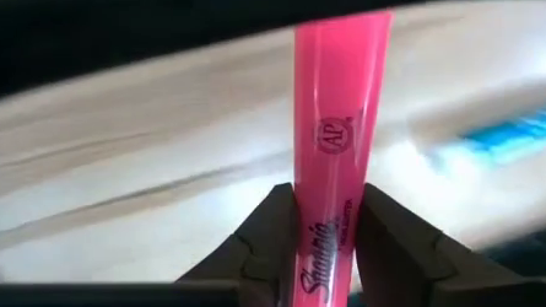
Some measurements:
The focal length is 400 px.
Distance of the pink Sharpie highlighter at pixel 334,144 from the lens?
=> 7.8 centimetres
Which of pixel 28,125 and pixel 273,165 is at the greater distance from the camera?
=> pixel 273,165
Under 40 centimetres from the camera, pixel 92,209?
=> yes
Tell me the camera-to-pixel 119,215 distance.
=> 17.3 centimetres
